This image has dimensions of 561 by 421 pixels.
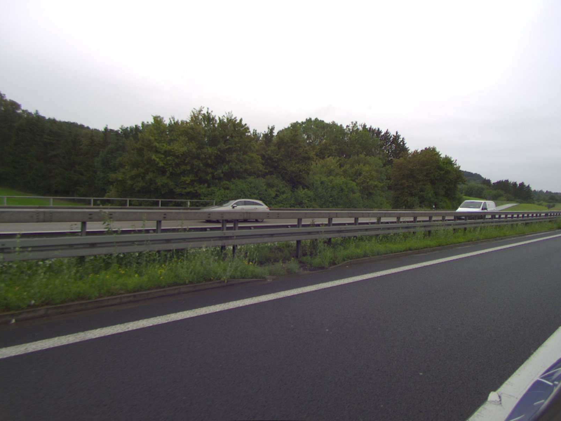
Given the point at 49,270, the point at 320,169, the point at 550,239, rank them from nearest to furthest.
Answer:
the point at 49,270 → the point at 550,239 → the point at 320,169

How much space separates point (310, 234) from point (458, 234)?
9.12 meters

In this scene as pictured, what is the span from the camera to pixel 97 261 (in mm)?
6452

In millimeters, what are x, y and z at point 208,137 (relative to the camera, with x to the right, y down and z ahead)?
(-6209, -6106, 29783)

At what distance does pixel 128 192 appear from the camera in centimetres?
2740

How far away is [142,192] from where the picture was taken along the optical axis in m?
28.0

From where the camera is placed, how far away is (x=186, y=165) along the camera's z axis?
28489 millimetres

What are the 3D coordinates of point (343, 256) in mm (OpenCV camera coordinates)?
(1629, 1156, 9198)

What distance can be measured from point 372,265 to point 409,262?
124 cm

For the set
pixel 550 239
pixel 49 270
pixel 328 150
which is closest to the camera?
pixel 49 270

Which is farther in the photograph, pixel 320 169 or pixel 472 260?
pixel 320 169

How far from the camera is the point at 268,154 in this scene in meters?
35.3

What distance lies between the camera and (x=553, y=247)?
13.7m

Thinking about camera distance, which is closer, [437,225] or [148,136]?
[437,225]

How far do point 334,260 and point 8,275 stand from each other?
690 cm

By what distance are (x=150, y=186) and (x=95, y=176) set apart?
58.5m

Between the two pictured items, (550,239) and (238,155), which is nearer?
(550,239)

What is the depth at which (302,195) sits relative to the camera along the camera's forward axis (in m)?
33.4

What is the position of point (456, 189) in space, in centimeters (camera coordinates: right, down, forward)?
(2934, -333, 5908)

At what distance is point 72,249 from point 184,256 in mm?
1971

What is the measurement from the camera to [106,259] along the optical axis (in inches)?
234

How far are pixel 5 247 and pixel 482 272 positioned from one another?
9235 millimetres

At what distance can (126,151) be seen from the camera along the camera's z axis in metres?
26.9
